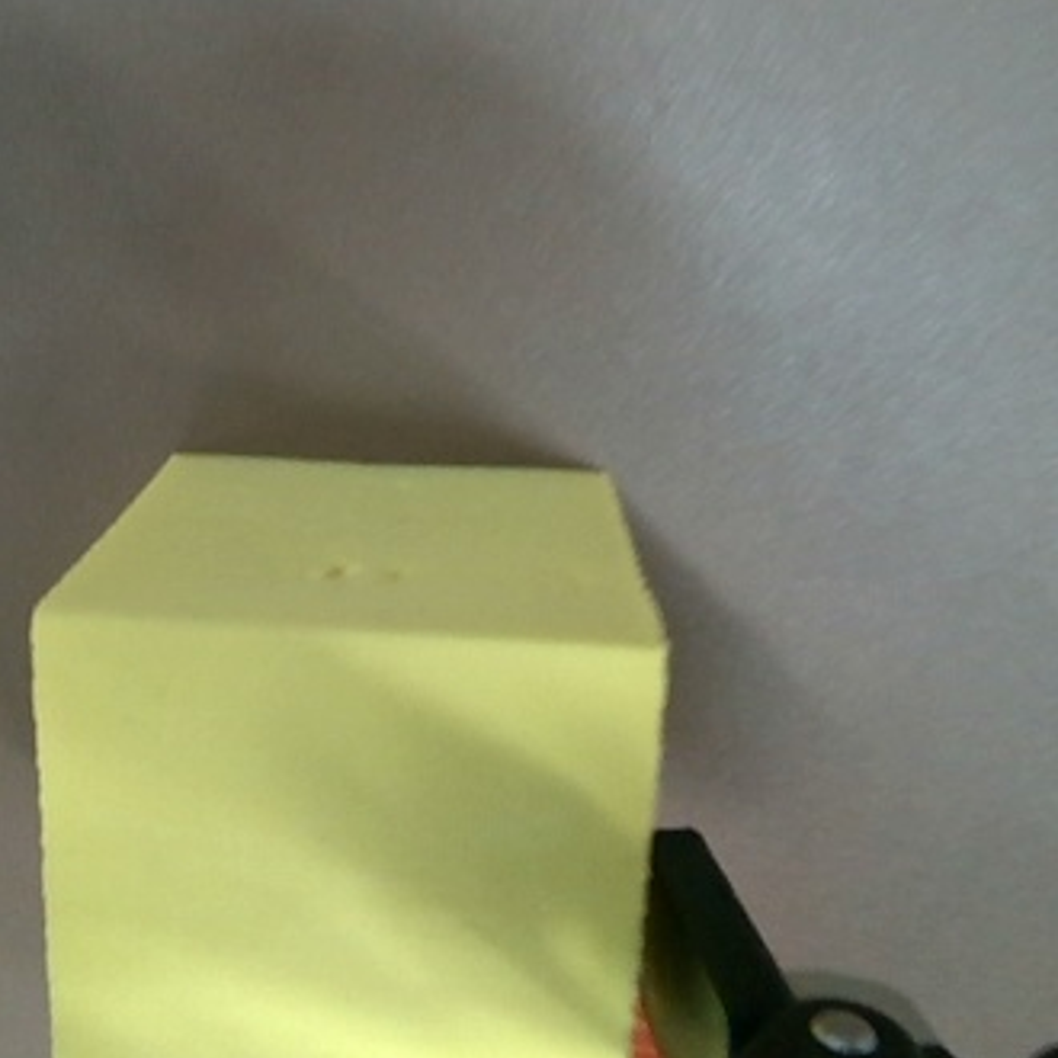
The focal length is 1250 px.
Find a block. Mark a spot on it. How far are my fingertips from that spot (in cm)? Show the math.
Where the fingertips would meet: pixel (272, 857), depth ≈ 16.4 cm
Block: pixel (351, 703), depth ≈ 12.3 cm
Ahead = object depth - fingertip depth = 12.3 - 16.4 = -4.1 cm
Right of the fingertips ≈ 1.1 cm
Down from the fingertips ≈ -3.0 cm
Total distance = √(ahead² + right² + down²) = √((-4.1)² + 1.1² + (-3.0)²) = 5.2 cm
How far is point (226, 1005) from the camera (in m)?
0.133
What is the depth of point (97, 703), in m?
0.127
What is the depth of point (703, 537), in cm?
17.3
